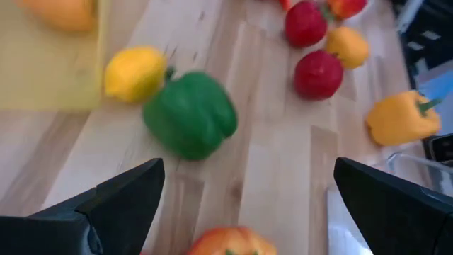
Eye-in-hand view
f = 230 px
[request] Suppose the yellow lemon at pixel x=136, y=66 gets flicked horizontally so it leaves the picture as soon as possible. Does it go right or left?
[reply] Left.
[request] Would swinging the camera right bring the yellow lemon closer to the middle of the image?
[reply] No.
